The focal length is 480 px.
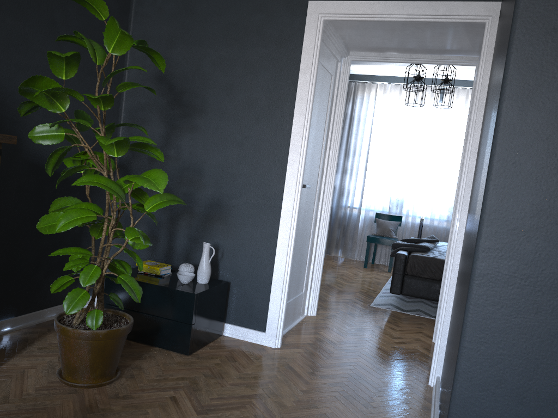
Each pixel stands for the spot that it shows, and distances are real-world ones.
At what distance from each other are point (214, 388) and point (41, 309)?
1403 millimetres

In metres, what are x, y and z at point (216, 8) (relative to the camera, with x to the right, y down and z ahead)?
(-0.43, -1.44, 3.34)

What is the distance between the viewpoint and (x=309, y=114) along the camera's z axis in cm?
313

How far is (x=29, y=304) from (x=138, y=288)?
116 centimetres

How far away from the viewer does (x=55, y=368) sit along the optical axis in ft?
8.28

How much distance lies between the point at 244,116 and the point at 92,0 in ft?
4.03

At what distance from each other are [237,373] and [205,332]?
1.37ft

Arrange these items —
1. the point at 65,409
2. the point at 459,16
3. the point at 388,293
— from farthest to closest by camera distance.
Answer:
the point at 388,293, the point at 459,16, the point at 65,409

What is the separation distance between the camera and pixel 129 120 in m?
3.60

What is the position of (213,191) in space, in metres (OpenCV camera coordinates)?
(-0.46, -0.17, 3.39)

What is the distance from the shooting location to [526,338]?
1739mm

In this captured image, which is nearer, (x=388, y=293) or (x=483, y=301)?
(x=483, y=301)

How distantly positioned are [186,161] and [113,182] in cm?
120

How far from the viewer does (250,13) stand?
326 cm

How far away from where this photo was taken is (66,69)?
8.08 ft

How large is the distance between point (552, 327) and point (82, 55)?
3.05m

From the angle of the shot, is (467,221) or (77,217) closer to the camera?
(77,217)

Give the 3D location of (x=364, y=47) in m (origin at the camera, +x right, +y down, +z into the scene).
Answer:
(0.67, -1.32, 3.77)

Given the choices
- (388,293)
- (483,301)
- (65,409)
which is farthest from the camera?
(388,293)

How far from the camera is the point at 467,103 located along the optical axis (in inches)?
276

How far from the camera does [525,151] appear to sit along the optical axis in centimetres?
172

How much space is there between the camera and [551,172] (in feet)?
5.56
